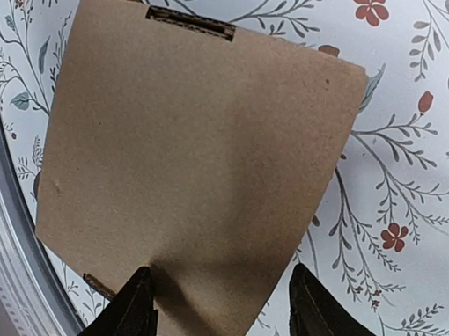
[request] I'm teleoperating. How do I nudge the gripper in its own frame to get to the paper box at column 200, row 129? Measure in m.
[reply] Left: 0.006 meters, then up: 0.051 meters, then forward: 0.013 meters
